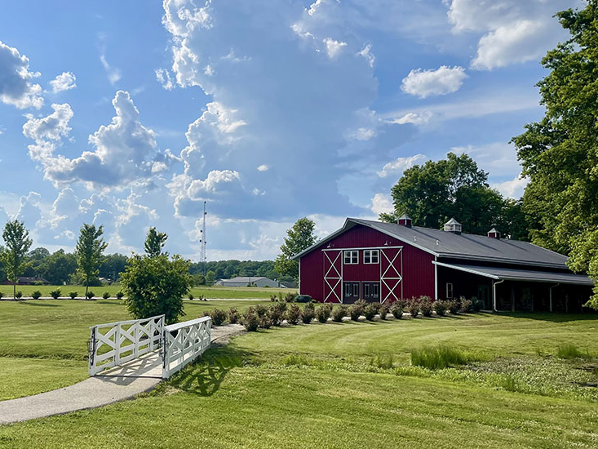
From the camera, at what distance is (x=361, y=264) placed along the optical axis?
41.5 metres

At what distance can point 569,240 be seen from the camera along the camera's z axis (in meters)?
24.7

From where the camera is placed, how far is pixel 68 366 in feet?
43.2

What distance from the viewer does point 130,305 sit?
18352 millimetres

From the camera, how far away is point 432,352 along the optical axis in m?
16.0

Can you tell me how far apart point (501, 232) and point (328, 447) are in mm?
63318

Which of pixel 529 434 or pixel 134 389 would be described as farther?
pixel 134 389

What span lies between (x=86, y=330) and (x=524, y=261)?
33.8 m

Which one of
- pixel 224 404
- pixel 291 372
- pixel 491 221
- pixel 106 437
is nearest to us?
pixel 106 437

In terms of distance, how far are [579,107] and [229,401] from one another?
81.9 ft

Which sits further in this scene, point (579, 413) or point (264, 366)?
point (264, 366)

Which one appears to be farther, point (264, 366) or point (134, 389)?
point (264, 366)

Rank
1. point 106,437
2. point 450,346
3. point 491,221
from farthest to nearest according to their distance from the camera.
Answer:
point 491,221, point 450,346, point 106,437

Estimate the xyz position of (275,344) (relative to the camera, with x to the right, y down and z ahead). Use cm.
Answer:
(-79, 404, 1804)

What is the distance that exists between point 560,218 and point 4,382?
23711 millimetres

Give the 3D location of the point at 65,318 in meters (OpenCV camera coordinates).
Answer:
(-11.86, 4.79, 27.26)

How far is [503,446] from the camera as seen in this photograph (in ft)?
22.9

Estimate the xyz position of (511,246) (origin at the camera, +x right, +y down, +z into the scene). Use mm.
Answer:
(18690, 1976, 47503)

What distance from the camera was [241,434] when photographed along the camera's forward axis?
7108 millimetres

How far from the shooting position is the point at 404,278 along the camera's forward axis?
38239 mm

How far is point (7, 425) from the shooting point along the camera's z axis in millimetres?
7122

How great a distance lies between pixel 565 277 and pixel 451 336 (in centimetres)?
2392

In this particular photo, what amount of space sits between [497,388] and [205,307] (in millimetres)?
27710
